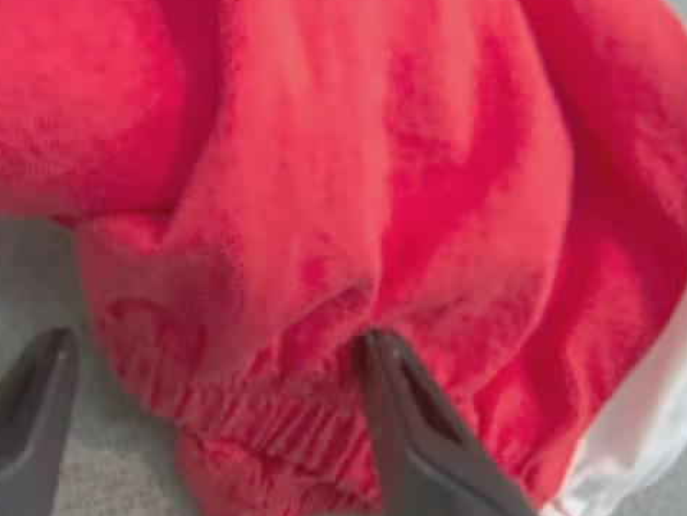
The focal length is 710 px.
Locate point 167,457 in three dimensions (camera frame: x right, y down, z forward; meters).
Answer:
(-0.031, 0.036, 0.121)

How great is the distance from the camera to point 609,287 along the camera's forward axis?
0.394 ft

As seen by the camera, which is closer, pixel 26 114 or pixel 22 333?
pixel 26 114

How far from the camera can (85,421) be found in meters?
0.113

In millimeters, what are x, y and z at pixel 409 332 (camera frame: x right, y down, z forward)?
(10, 11, 108)

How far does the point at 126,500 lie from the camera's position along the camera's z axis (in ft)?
0.371

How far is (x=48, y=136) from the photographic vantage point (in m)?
0.072

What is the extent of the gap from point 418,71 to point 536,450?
0.063 metres

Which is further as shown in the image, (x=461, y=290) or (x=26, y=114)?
(x=461, y=290)

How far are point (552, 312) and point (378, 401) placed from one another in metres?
0.041

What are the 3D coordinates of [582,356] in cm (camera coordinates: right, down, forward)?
(3.7, 1.6, 11.9)

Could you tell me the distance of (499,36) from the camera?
0.104 meters

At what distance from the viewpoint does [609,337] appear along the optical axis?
0.391 ft

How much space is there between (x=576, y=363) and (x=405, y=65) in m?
0.055

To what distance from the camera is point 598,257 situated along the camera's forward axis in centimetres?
12.2

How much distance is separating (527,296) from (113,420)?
2.73 inches

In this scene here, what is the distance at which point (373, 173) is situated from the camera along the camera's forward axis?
0.296 feet

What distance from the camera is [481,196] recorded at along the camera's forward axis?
10.4 centimetres

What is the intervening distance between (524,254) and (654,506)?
0.536 feet
